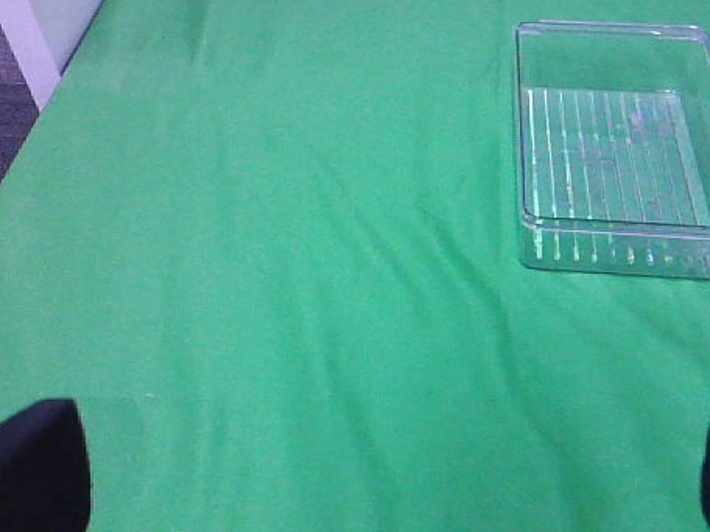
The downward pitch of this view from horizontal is 51°.
